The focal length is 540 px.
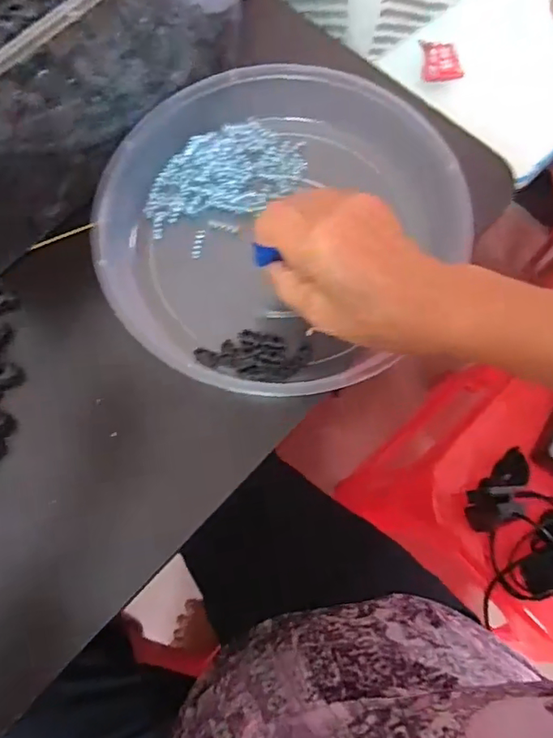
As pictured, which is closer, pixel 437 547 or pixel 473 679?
pixel 473 679

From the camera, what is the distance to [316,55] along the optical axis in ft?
1.45

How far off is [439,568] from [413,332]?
17.10 inches

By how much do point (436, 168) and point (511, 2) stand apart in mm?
411

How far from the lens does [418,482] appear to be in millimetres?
626

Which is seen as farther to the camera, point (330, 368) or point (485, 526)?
point (485, 526)

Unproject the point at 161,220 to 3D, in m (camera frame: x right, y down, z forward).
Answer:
(-0.081, -0.106, 0.381)

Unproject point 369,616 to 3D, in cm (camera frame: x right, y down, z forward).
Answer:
(6.7, 18.0, 39.0)

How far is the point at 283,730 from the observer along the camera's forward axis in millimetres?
307

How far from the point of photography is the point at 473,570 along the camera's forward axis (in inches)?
23.31

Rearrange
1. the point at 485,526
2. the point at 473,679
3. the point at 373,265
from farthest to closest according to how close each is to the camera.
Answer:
the point at 485,526 > the point at 473,679 > the point at 373,265

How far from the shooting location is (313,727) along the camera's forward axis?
0.987 ft

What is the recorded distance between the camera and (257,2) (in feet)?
1.46

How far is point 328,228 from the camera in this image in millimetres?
256

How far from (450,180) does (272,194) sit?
12.1cm

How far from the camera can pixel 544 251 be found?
1.07m

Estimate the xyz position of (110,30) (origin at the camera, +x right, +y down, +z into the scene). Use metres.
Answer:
(-0.111, -0.227, 0.361)

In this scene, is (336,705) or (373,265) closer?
(373,265)

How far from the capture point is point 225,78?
37.8 centimetres

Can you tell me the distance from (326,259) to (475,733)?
228 millimetres

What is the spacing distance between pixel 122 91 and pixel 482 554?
21.84 inches

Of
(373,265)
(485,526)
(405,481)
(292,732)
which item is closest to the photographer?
(373,265)

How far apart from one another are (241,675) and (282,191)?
33.9cm
